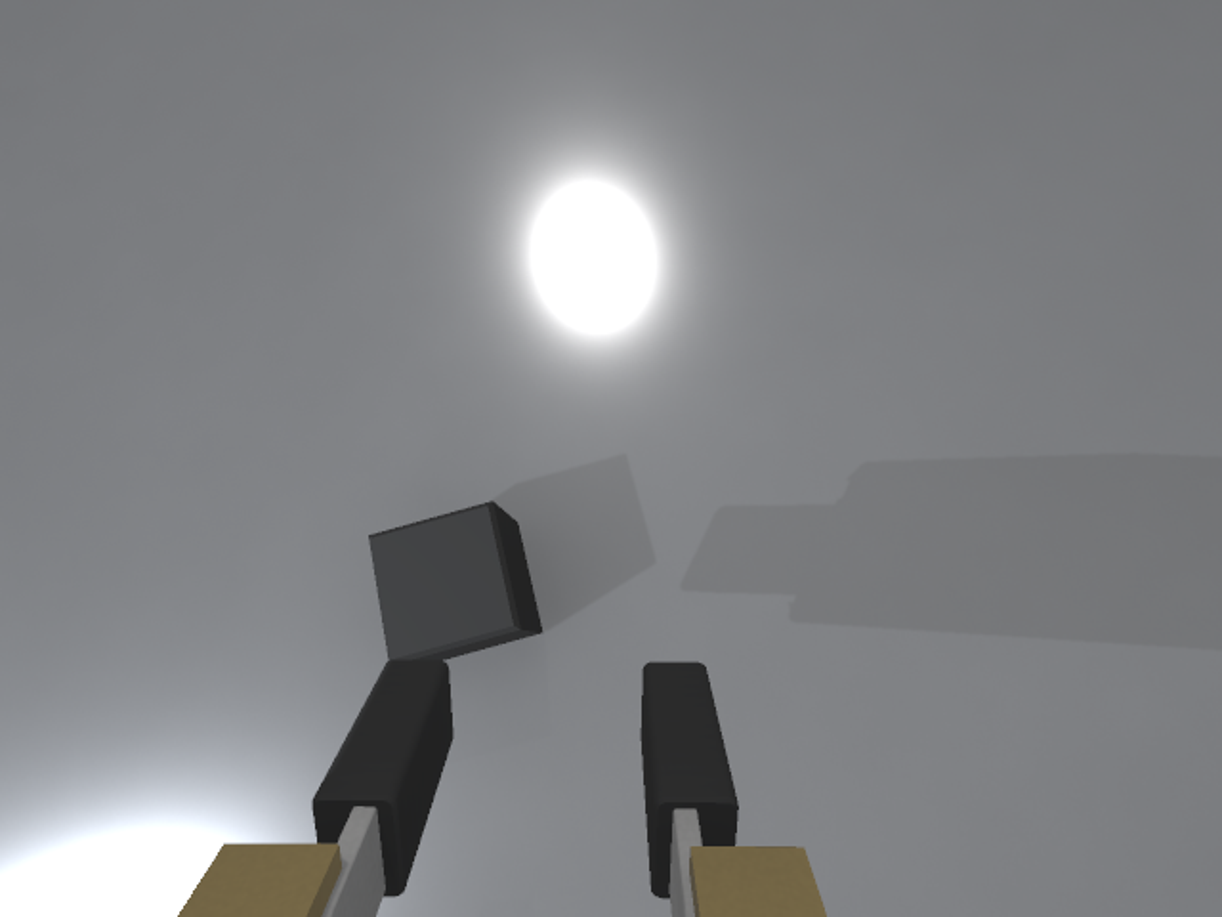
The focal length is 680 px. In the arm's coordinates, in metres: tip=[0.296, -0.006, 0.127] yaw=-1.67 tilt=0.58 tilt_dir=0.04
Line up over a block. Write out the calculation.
Block: at (453, 585)
Where the gripper would land: (582, 686)
Gap right in the picture ≈ -0.025 m
Gap up in the picture ≈ 0.022 m
Picture right, in the arm's axes = (cos(yaw), sin(yaw)) = (cos(-1.67), sin(-1.67)) = (-0.099, -0.995)
Picture up, in the arm's axes = (-sin(yaw), cos(yaw)) = (0.995, -0.099)
Move = gap right × picture right + gap up × picture up = -0.025 × (-0.099, -0.995) + 0.022 × (0.995, -0.099) = (0.024, 0.023) m
Goal = tip + move = (0.296, -0.006) + (0.024, 0.023) = (0.320, 0.017) m
Distance to move = √(0.024² + 0.023²) = 0.033 m
Lined up already (within 0.02 m)? 0.033 ≥ 0.02, so no
